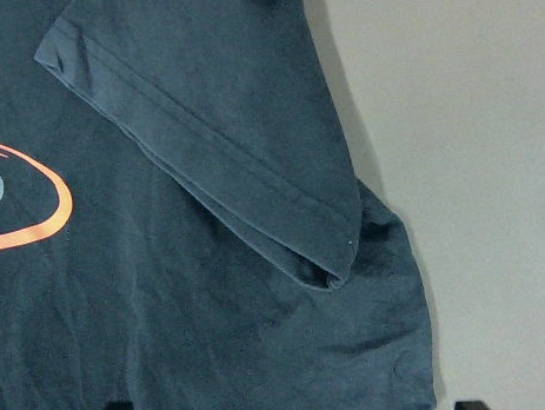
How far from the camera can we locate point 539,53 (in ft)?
0.833

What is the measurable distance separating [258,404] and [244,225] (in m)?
0.088

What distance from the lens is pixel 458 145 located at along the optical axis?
0.257m

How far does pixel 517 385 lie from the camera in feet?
0.816

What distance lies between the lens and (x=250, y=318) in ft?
0.850

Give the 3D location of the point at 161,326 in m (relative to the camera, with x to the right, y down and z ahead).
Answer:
(-0.054, 0.060, 0.263)

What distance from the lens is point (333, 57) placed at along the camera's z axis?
0.266 metres

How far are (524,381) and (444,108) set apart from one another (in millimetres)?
129

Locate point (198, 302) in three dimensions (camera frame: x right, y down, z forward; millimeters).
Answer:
(-36, 47, 262)

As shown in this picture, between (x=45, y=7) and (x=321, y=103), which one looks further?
(x=45, y=7)

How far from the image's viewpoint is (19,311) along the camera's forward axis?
27.4 centimetres

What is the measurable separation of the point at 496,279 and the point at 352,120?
0.323ft

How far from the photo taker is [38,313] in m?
0.273

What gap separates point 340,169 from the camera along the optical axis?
0.782 ft

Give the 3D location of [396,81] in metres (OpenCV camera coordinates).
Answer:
(0.058, -0.058, 0.262)

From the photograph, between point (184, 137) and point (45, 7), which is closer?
point (184, 137)

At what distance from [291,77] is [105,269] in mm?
131

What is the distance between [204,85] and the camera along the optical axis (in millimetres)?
246

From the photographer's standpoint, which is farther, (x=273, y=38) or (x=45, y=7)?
(x=45, y=7)

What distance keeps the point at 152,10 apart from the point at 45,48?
6.3cm

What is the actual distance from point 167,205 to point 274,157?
0.205ft
